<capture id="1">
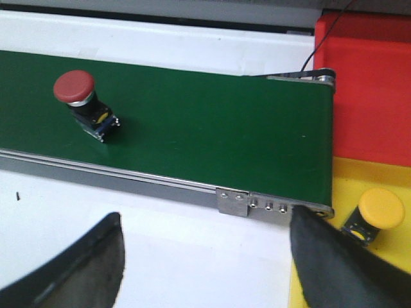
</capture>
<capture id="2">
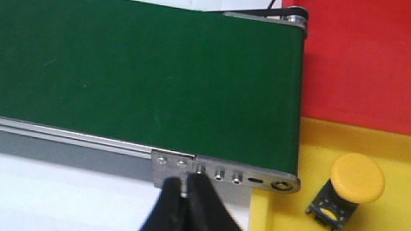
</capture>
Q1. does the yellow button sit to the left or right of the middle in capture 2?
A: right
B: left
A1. A

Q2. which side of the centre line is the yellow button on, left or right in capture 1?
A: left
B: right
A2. B

